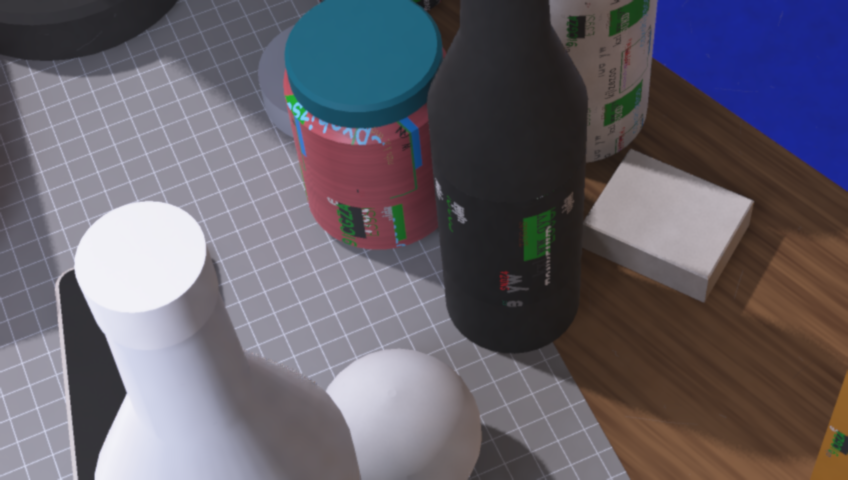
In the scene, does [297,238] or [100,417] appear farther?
[297,238]

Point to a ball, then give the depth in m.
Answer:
(408, 417), 0.591 m

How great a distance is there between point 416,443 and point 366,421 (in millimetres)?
21

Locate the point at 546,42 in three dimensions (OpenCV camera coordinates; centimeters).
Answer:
(4.2, -6.8, 54.0)

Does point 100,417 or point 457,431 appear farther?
point 100,417

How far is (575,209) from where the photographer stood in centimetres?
61.0

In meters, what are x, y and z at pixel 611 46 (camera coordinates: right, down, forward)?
(0.079, -0.082, 0.659)

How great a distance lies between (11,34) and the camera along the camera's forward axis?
76.7cm

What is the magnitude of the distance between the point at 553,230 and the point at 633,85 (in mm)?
117

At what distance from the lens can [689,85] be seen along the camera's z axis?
0.75m

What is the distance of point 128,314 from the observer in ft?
1.14

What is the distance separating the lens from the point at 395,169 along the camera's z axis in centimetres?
65.6

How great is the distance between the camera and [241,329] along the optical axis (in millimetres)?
692

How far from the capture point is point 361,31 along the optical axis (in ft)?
2.12

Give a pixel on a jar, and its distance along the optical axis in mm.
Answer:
(365, 118), 629 mm

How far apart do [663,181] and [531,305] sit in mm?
98

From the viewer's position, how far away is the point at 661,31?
74.79 inches

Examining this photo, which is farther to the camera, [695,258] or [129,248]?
[695,258]

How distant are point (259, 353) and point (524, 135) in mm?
190
